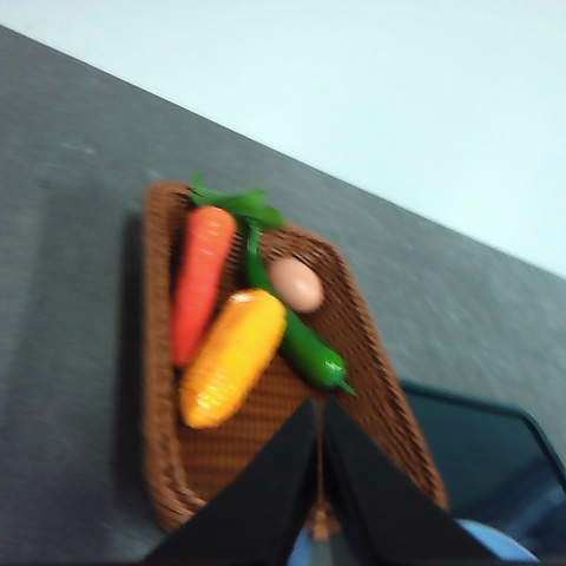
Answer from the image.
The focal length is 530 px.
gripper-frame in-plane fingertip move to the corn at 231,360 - Left: 5.8 centimeters, down: 9.5 centimeters
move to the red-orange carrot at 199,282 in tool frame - Left: 9.0 centimeters, down: 6.7 centimeters, forward: 26.6 centimeters
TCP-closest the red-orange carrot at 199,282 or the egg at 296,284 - The red-orange carrot
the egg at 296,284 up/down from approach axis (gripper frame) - Down: 9.5 centimeters
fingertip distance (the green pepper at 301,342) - 30.7 centimeters
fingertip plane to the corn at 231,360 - 20.0 centimeters
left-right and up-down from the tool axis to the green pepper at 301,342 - Left: 1.6 centimeters, down: 12.4 centimeters
